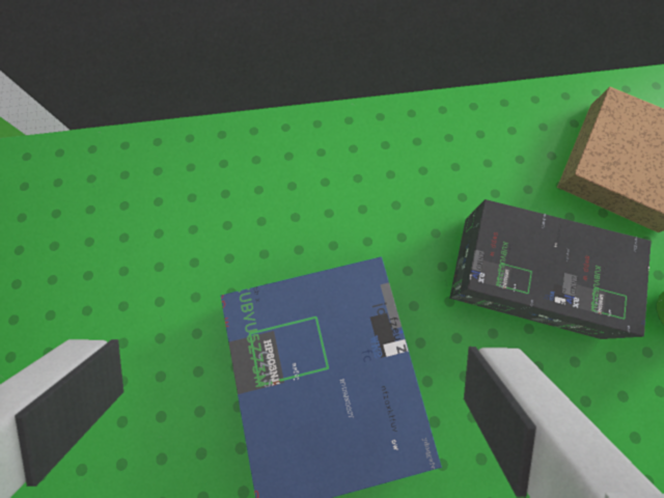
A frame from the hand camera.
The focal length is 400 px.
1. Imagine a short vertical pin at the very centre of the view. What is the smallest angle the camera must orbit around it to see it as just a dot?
15 degrees
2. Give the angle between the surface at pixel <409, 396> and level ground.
0 degrees
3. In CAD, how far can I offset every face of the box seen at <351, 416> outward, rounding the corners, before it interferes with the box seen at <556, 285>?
2.7 inches
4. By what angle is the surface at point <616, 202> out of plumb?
0 degrees
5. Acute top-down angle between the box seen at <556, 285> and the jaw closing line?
14 degrees
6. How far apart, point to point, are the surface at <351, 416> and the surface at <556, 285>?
8.9 inches
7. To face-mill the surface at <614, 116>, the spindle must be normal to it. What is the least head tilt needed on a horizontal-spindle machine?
90 degrees
